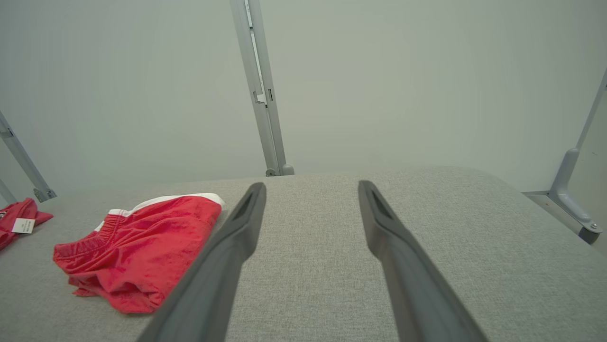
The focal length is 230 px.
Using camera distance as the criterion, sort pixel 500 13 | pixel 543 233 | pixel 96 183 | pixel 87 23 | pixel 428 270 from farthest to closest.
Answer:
pixel 96 183, pixel 87 23, pixel 500 13, pixel 543 233, pixel 428 270

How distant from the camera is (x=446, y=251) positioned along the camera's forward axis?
27.4cm

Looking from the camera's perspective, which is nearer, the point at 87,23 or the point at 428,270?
the point at 428,270

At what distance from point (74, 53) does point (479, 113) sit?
126.8cm

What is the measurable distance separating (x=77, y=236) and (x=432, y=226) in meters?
0.557

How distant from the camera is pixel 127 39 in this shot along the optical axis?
0.670 meters

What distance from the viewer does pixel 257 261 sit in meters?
0.289

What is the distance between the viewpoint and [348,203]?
1.237 ft

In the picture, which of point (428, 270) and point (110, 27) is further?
point (110, 27)

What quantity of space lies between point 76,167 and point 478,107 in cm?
145.6

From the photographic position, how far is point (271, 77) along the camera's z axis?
0.708 m

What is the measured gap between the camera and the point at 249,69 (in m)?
0.691

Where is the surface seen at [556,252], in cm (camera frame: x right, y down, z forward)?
(29.7, 9.6, 25.9)

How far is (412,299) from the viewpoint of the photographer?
0.061 m

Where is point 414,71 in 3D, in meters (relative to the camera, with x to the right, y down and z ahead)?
(0.319, -0.283, 0.662)

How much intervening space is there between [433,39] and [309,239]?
64.4cm

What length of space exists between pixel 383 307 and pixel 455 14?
0.725 meters

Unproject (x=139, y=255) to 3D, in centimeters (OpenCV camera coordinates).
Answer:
(-18.9, 9.8, 26.6)

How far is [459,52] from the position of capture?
62.9 cm

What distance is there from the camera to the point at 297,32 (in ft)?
2.117

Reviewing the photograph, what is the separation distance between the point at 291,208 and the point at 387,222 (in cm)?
30.2

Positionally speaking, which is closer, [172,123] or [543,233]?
[543,233]

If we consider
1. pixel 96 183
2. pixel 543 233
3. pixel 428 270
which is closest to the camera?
pixel 428 270
